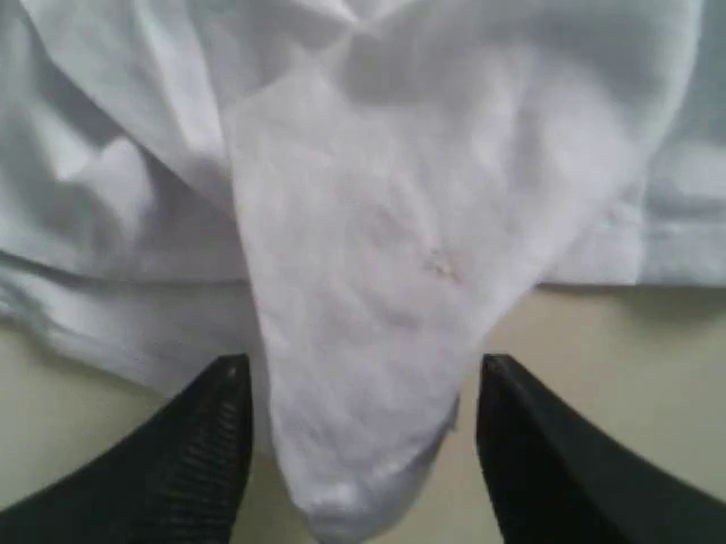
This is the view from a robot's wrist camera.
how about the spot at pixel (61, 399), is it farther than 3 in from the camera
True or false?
True.
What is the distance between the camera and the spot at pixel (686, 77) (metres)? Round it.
It's about 0.15 m away.
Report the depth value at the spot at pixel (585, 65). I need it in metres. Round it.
0.15 m, roughly.
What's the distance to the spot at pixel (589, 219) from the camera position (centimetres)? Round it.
Its depth is about 14 cm.
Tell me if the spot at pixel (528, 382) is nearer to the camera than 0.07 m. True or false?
False.
